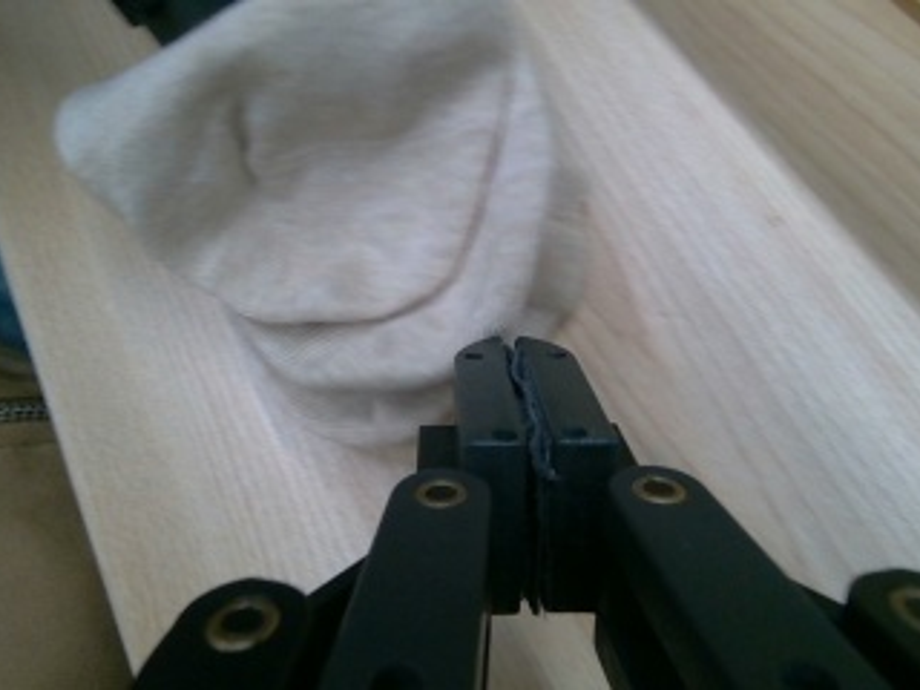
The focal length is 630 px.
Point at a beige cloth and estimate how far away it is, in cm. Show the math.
Pixel: (320, 156)
Opposite edges: (210, 288), (524, 55)
Span in pixels = √((524 - 210)² + (288 - 55)²) = 391 px
Real span ≈ 6.5 cm
Distance from the camera = focal length · real span / span in pixels = 630 · 6.5 / 391 = 10.5 cm
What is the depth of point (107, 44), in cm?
17.6
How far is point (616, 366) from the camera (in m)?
0.127
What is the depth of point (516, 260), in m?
0.098
